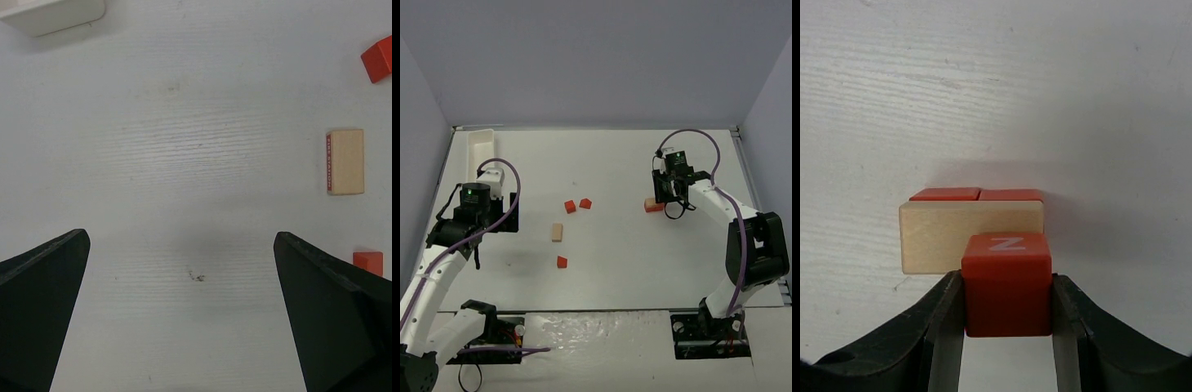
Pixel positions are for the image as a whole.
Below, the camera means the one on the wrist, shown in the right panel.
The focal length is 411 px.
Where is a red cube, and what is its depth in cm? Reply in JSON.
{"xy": [1007, 284], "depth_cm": 13.5}
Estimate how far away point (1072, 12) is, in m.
0.185
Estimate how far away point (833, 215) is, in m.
0.210
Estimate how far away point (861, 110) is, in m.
0.197
